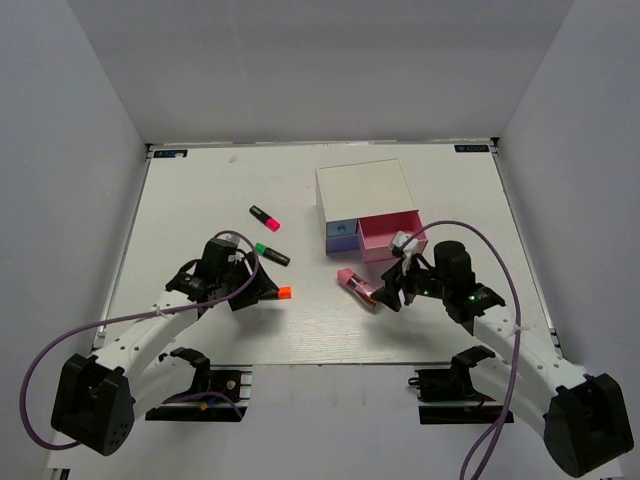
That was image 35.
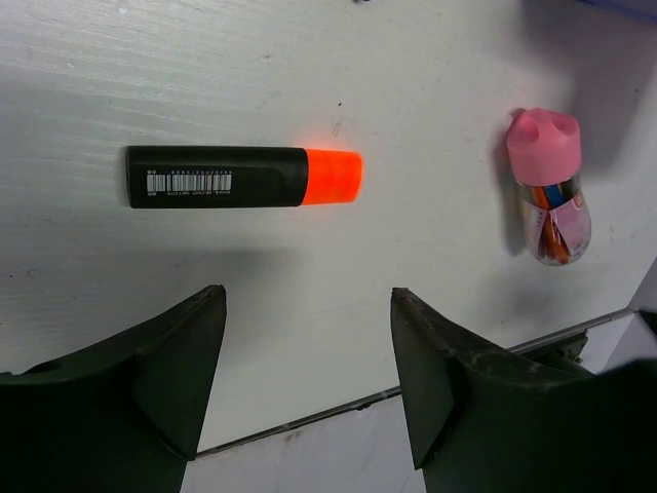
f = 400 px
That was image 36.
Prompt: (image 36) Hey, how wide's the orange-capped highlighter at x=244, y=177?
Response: 0.026 m.

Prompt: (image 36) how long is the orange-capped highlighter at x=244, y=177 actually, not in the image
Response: 0.106 m.

